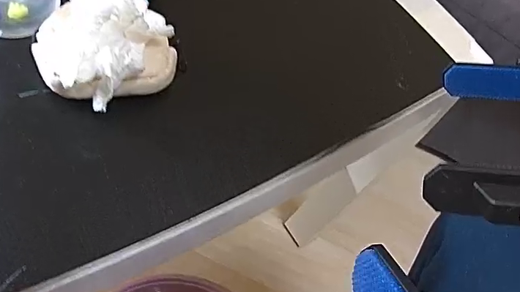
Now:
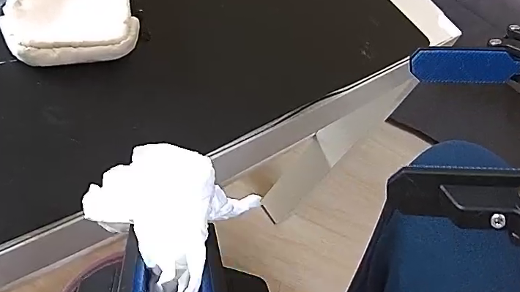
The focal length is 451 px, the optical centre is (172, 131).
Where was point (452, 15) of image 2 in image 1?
[480, 39]
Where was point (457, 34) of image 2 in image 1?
[486, 59]
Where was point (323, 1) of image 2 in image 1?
[359, 29]
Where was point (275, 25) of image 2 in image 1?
[312, 55]
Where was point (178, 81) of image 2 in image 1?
[216, 115]
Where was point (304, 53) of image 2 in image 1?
[341, 85]
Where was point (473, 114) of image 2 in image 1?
[497, 137]
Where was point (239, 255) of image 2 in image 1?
[261, 277]
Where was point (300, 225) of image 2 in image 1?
[325, 247]
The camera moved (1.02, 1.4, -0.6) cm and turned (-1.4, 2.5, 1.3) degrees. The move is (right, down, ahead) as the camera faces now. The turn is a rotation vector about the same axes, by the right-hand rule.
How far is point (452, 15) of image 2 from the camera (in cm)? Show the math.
In image 1: (480, 39)
Lens distortion: too large to triangulate
Depth by eye: about 66.9 cm
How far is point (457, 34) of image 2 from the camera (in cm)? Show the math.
In image 1: (486, 59)
Lens distortion: too large to triangulate
Depth by eye: about 41.4 cm
